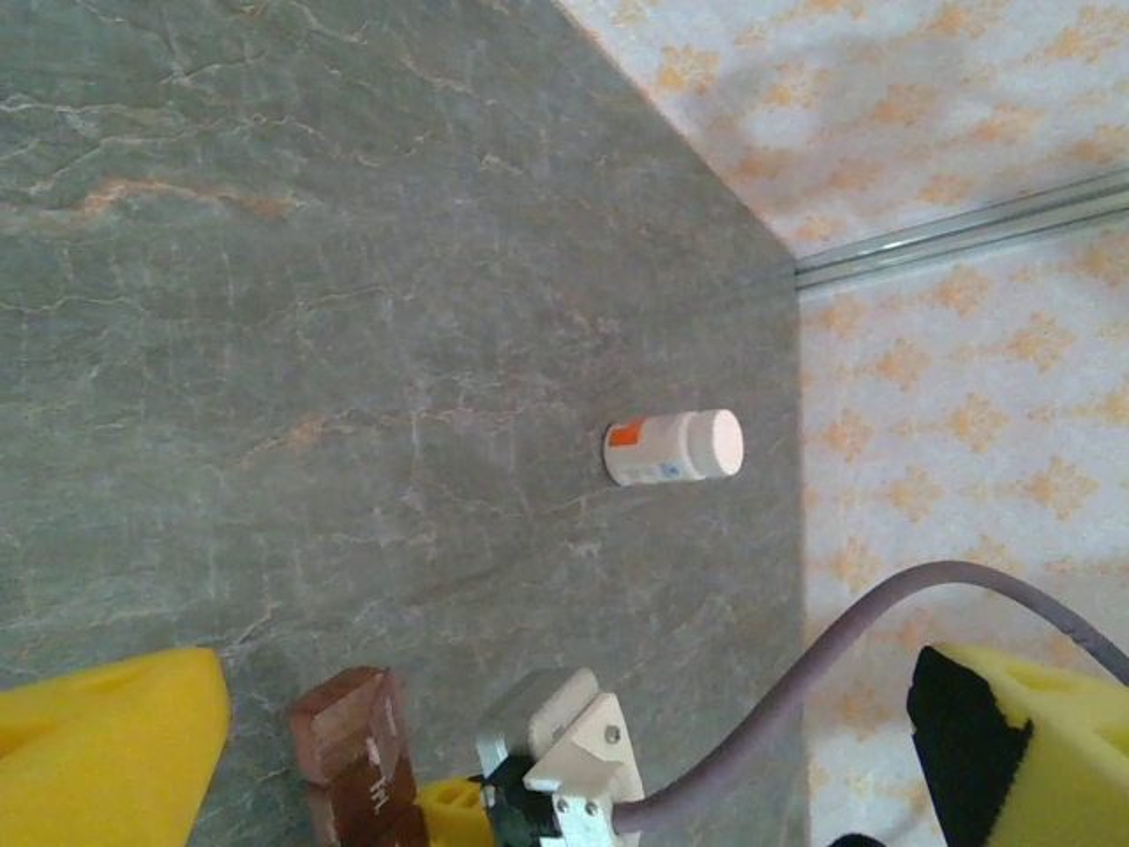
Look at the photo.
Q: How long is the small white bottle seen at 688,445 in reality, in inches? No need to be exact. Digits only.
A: 4
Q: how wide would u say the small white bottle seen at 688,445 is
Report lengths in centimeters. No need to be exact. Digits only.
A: 4
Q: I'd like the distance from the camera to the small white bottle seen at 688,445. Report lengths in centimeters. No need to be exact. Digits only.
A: 42
